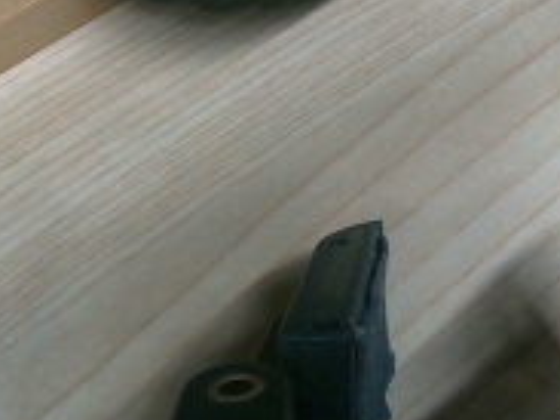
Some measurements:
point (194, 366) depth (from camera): 11.3 centimetres.
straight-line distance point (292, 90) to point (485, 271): 5.0 centimetres.
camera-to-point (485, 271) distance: 11.2 centimetres.
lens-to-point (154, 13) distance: 14.0 centimetres.
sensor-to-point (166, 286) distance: 11.9 centimetres.
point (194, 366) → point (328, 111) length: 5.2 centimetres.
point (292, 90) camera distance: 13.0 centimetres.
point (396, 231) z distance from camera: 11.7 centimetres.
